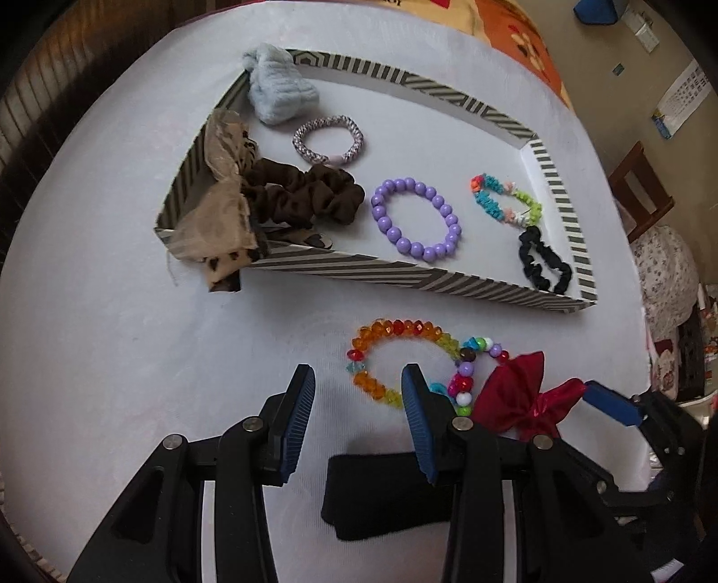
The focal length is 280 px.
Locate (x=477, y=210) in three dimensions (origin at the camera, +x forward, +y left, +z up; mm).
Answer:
(211, -101, 77)

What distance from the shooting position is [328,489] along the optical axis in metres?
0.12

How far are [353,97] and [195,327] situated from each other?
24.5cm

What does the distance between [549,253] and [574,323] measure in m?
0.08

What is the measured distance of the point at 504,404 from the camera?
0.466 ft

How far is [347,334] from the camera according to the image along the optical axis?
15.5 cm

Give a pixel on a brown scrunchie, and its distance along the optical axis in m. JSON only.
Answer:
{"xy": [305, 197], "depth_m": 0.147}

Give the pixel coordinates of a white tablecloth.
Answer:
(112, 359)

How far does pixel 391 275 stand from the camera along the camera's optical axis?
0.15 meters

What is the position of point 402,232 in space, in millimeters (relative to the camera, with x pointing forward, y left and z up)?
(183, -30, 46)

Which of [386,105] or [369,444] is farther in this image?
[386,105]

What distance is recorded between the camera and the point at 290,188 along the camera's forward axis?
0.15 m

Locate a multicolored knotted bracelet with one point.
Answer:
[505, 202]

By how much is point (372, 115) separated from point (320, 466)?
0.28 metres

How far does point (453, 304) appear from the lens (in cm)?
17.9

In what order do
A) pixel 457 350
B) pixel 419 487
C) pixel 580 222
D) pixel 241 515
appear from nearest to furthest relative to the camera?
pixel 241 515 < pixel 419 487 < pixel 457 350 < pixel 580 222

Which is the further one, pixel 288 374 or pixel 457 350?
pixel 457 350

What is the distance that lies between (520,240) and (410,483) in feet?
0.67

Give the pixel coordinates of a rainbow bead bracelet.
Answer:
(395, 332)

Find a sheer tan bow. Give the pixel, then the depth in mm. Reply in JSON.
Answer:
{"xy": [220, 211], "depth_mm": 103}

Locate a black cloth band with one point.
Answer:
[377,493]

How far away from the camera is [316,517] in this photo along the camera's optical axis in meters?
0.12

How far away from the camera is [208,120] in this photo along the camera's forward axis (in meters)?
0.12
